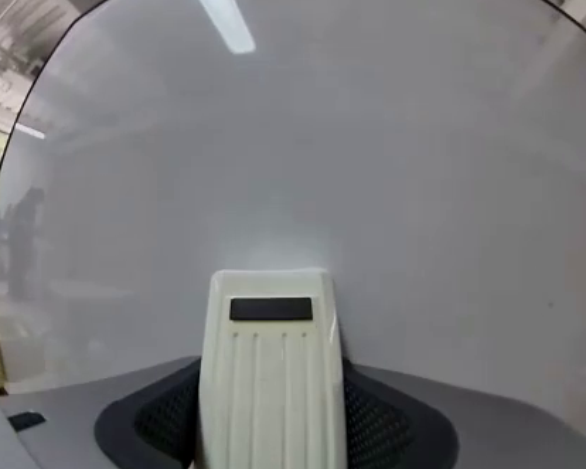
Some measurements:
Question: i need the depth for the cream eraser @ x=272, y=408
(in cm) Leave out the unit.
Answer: 6.8

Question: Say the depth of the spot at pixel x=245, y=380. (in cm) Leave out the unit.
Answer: 7.4

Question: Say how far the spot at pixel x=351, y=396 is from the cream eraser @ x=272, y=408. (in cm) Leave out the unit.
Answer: 3.4

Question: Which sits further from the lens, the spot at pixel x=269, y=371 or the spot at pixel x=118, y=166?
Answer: spot at pixel x=118, y=166

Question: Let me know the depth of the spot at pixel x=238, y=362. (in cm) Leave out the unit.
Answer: 7.9

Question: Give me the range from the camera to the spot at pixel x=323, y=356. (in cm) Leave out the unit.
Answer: 8.4

